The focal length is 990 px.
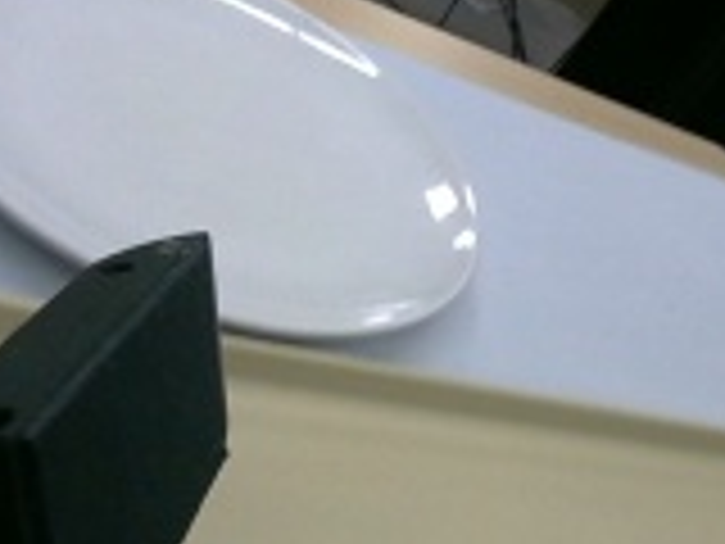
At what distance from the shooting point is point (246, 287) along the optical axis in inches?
11.86

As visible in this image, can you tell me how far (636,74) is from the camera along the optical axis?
55.03 inches

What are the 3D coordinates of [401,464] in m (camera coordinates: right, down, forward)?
(0.012, 0.055, 0.286)

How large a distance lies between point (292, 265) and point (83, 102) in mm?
86

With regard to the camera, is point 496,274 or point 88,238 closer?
point 88,238

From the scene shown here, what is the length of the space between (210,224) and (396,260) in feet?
0.233

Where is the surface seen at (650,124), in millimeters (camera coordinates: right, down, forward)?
(207, -106, 681)

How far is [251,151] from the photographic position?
1.179ft

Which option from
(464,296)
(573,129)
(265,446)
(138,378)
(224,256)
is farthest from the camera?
(573,129)

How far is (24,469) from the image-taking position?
6.8 cm

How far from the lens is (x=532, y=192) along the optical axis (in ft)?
1.492

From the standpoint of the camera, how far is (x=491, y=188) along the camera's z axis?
43.9 centimetres

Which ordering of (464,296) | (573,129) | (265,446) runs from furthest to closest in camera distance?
(573,129), (464,296), (265,446)

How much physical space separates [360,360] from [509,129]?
235 millimetres

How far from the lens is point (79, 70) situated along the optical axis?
34.2cm

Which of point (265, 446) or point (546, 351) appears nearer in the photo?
point (265, 446)

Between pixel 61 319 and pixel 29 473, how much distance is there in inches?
0.73

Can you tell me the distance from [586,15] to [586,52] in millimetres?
303

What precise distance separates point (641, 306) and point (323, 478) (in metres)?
0.214

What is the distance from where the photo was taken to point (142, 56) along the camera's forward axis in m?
0.367

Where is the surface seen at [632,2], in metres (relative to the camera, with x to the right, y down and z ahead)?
(0.383, -0.384, 1.345)

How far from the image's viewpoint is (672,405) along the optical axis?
0.384 metres

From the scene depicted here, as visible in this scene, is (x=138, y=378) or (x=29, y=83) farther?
(x=29, y=83)
